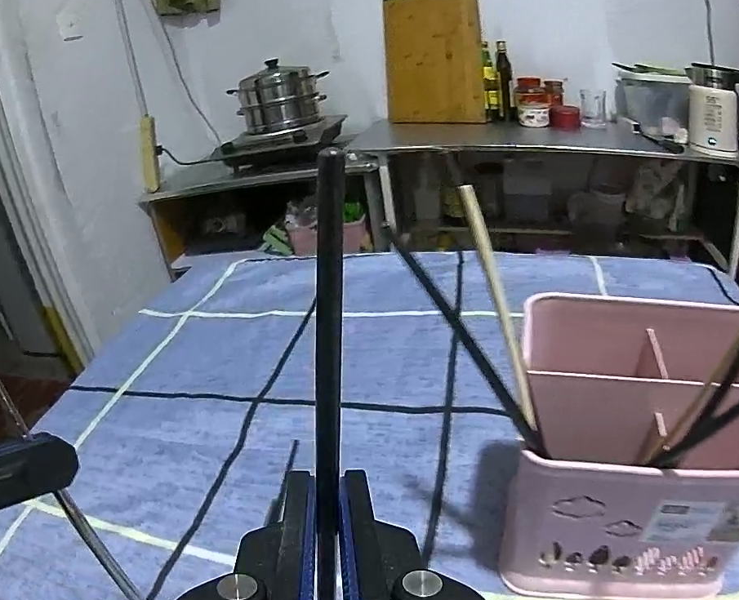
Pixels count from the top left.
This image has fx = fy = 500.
### Which is closest to the camera between pixel (406, 410) and pixel (361, 588)?
Pixel (361, 588)

### Is pixel (631, 141) less than 700 mm out from the lens?
No

### What's the range from the camera to pixel (308, 19)? A rough figure will do.
1526 mm

